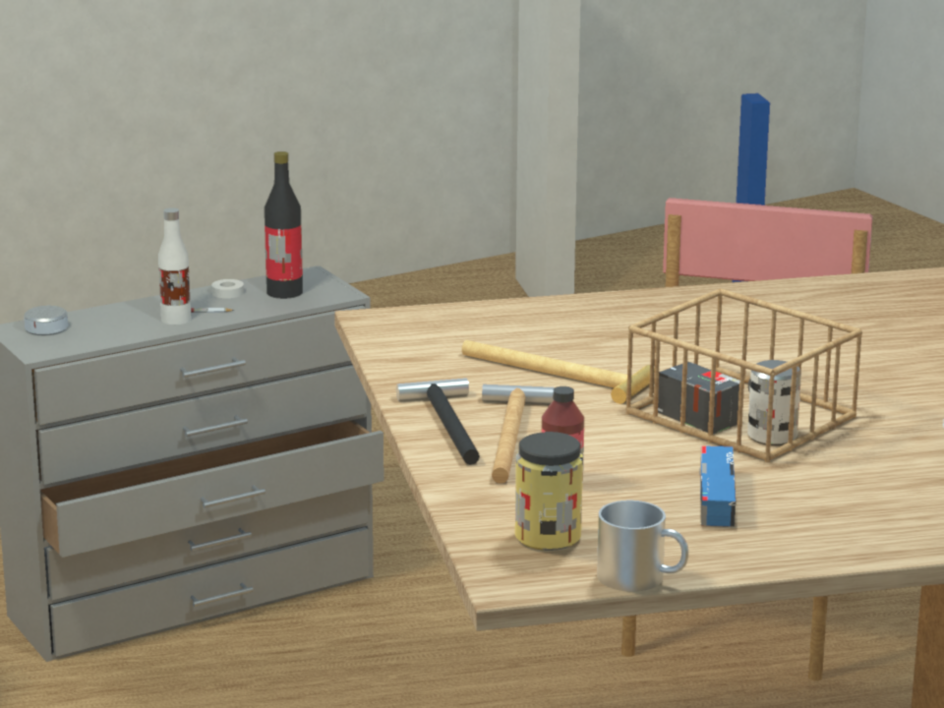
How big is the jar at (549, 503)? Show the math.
True span ≈ 15.7 cm
Opposite edges: (549, 432), (549, 550)
Span in pixels = 550 - 432 = 118 px
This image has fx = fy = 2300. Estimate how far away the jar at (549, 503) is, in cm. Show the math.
Depth = focal length * true span / span in pixels = 2300 * 15.7 / 118 = 306.0 cm
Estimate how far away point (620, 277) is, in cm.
681.5
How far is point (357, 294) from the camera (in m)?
4.784
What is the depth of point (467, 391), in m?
3.562
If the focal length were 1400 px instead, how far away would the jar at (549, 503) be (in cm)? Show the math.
Depth = focal length * true span / span in pixels = 1400 * 15.7 / 118 = 186.3 cm
